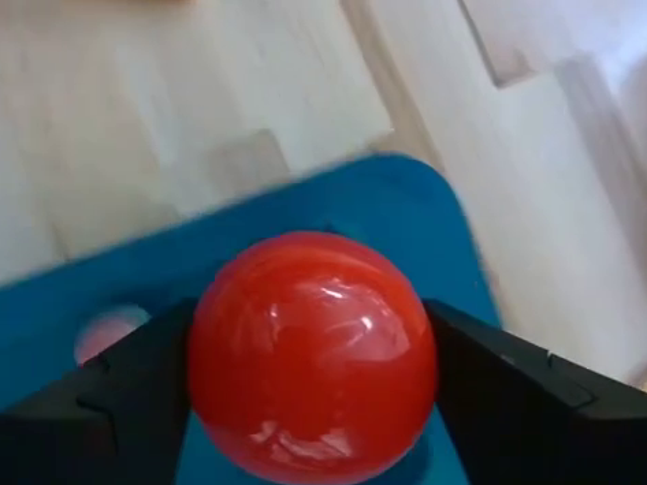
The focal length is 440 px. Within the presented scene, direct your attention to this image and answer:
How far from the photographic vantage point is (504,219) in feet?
0.590

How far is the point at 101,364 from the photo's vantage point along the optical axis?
0.068 m

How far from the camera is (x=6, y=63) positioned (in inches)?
6.01

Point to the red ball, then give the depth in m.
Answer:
(312, 355), 0.080 m

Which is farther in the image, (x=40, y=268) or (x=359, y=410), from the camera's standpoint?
(x=40, y=268)

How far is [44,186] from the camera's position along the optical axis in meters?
0.153

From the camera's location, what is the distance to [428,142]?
0.176m

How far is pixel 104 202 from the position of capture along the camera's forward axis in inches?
6.16

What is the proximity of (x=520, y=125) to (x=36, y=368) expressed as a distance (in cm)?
20.0

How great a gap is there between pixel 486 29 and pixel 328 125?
74 mm

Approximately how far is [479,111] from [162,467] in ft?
0.537

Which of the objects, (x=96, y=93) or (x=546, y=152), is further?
(x=546, y=152)

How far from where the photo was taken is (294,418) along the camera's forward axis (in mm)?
80

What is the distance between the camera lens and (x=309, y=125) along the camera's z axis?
0.555 ft

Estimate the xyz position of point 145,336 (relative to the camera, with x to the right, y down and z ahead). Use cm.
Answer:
(-3.3, 1.7, 7.9)

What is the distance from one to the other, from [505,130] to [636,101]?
2.19 inches

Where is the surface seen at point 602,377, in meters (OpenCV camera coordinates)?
(0.044, 0.021, 0.075)
